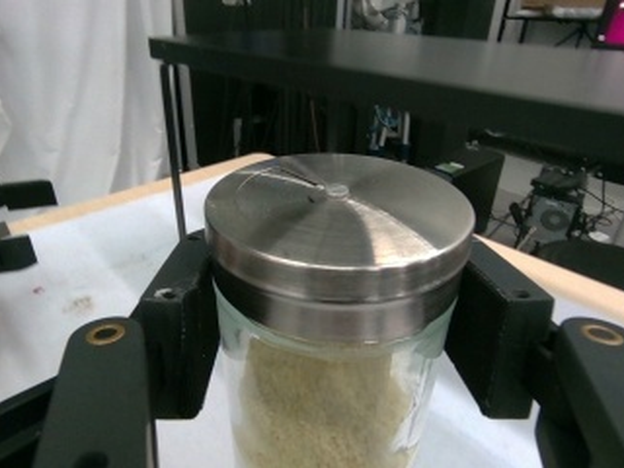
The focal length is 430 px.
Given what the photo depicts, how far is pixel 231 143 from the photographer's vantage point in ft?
6.995

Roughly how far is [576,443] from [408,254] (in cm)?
3.6

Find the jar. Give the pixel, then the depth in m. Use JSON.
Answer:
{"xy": [332, 390], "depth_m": 0.073}

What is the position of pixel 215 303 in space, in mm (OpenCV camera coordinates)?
(-20, 14, 86)

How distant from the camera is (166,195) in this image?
57.6 centimetres

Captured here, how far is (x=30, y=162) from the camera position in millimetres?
1495

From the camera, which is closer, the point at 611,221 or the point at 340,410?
the point at 340,410

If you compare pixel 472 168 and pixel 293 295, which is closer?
pixel 293 295

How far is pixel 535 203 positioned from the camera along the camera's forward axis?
1507mm

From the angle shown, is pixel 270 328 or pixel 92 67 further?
pixel 92 67

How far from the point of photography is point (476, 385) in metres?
0.081

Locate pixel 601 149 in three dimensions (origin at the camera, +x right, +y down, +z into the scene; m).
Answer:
(0.094, -0.028, 0.142)

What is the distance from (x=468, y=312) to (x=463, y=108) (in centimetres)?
11.0

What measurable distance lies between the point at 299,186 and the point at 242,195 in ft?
0.040

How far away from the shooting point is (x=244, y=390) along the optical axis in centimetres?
8.1

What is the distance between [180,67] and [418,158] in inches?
52.49

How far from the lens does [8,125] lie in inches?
53.87

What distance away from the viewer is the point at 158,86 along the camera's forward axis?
5.564 ft
